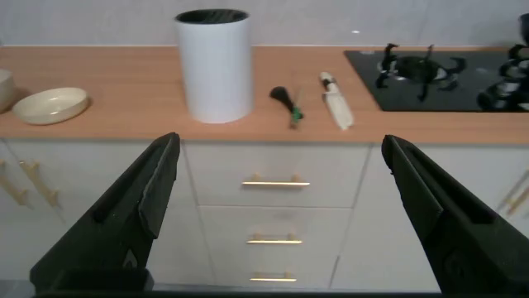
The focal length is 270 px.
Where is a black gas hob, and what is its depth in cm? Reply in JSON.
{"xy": [438, 74], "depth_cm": 71.8}
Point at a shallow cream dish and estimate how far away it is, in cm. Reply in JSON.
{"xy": [50, 104], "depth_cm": 61.3}
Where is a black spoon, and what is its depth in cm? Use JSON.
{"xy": [283, 96], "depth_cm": 60.9}
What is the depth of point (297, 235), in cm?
74.2
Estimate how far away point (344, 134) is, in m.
0.52
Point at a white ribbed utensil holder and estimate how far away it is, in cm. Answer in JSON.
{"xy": [215, 63], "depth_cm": 47.2}
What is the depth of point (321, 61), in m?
0.83
